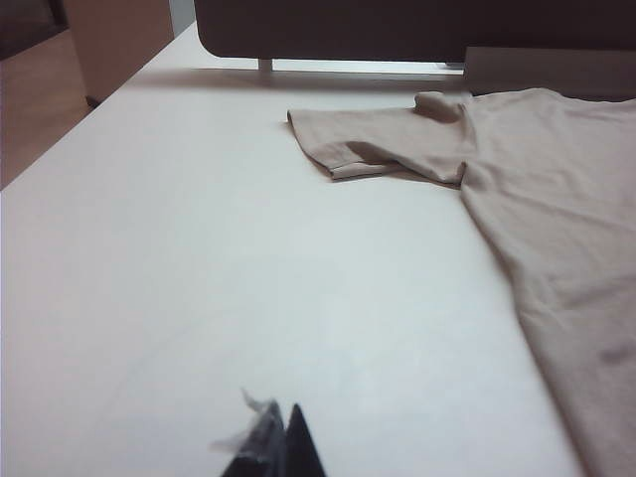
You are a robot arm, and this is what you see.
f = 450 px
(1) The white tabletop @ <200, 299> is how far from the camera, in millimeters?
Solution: 300 mm.
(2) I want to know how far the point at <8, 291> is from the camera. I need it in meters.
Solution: 0.303 m.
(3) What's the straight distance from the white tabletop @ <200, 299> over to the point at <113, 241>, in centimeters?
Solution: 10.3 cm.
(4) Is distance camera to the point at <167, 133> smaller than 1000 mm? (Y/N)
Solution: Y.
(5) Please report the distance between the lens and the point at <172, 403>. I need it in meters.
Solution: 0.236 m.
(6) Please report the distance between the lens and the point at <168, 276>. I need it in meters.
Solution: 0.319 m.
